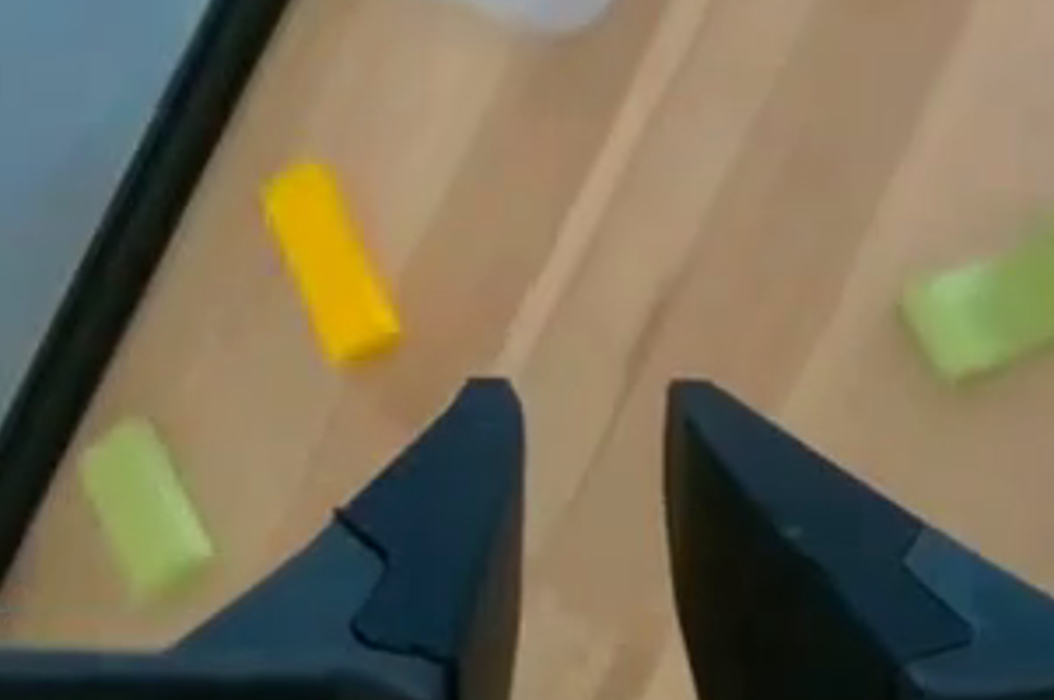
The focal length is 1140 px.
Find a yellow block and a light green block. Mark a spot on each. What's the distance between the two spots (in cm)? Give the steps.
Yellow block: at (348, 302), depth ≈ 39.9 cm
Light green block: at (162, 544), depth ≈ 40.8 cm
Gap across the image ≈ 11.1 cm
Depth gap = 40.8 − 39.9 = 0.9 cm
Total distance = √(gap across the image² + depth gap²) = √(11.1² + 0.9²) = 11.1 cm
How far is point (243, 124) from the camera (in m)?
0.445
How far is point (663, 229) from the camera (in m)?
0.379
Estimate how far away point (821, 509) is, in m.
0.078
